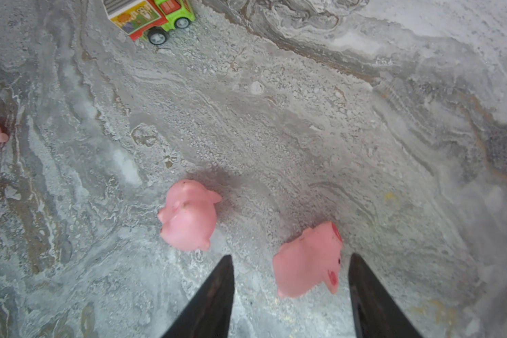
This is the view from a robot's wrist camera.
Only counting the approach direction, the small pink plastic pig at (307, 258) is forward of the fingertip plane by 26 millimetres.
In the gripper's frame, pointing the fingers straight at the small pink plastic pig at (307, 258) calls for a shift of 10 millimetres to the right and 27 millimetres down.
